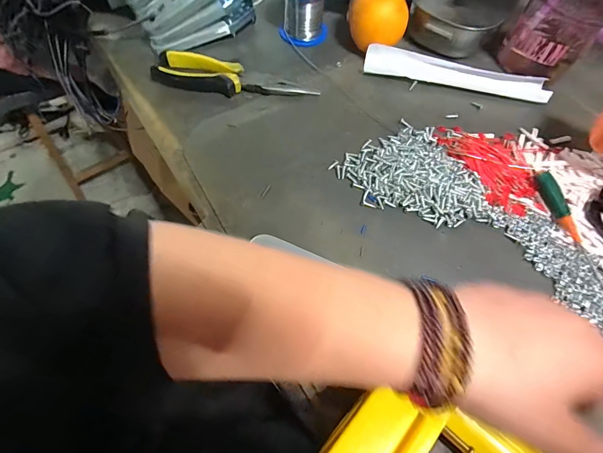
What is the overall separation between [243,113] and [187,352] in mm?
290

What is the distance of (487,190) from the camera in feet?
1.048

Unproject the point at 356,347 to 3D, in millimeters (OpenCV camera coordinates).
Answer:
(25, 55, 144)

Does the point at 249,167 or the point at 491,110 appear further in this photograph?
the point at 491,110

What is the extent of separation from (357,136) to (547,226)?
0.687 feet

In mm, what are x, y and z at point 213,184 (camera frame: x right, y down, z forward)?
(-89, -42, 326)

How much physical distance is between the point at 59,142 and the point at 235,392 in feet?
4.904

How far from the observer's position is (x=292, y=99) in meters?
0.374

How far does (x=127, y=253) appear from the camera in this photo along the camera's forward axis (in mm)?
180

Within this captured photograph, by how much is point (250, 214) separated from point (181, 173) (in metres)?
0.090

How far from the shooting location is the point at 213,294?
0.150m

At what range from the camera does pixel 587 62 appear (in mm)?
458

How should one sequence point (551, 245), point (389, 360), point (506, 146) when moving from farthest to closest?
point (506, 146)
point (551, 245)
point (389, 360)

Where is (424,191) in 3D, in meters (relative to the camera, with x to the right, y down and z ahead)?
(0.122, -0.034, 0.315)

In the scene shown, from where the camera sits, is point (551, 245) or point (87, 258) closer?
point (87, 258)

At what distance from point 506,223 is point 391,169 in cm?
12.2

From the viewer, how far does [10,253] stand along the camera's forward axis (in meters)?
0.133

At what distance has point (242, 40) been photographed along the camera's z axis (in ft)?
1.432

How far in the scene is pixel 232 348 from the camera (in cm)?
14.9

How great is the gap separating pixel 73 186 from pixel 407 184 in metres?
1.198

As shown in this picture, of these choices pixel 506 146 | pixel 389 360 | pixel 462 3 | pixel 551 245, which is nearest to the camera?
pixel 389 360

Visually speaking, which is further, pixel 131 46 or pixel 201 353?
pixel 131 46

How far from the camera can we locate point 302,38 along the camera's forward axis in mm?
446
